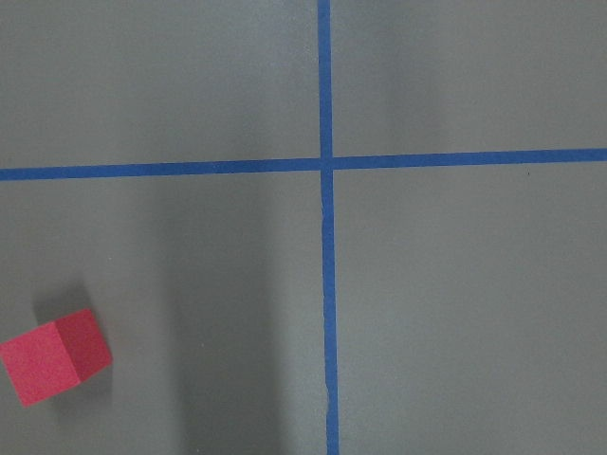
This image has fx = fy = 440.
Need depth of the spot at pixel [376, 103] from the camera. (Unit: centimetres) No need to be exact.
35 cm.
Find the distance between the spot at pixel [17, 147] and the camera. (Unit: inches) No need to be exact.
15 in.
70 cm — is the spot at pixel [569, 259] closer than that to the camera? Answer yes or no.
Yes.
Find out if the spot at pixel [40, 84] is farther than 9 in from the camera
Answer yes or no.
Yes.
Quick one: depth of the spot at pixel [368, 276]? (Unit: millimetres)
358 mm.
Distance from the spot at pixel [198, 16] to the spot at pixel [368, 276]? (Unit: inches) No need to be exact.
10 in.
